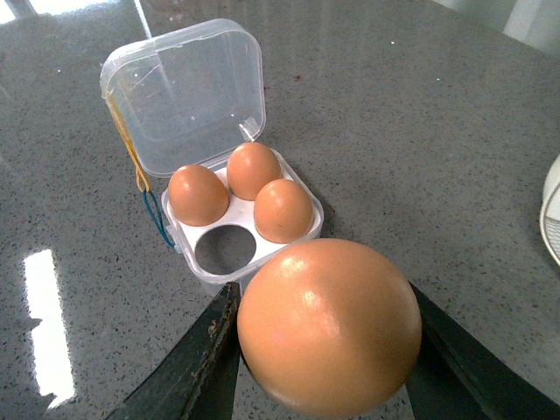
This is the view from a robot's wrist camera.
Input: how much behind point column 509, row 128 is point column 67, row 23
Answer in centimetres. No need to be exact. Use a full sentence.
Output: Taking point column 509, row 128 as the reference, point column 67, row 23 is farther away by 24 centimetres.
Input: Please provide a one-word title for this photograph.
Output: Gripping
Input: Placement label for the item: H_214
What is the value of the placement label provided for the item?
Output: H_214
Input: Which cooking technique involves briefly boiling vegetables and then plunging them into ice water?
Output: Blanching
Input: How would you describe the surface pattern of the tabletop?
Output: Dark grey with fine speckles
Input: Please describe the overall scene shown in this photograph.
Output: A dark gripper holds a rounded, brownish-orange object close to the camera above a speckled grey tabletop. Beyond it, an open container with a clear lid rests on the table, and part of a white object is visible at the right edge. Bright reflections of light appear on the left side of the table.
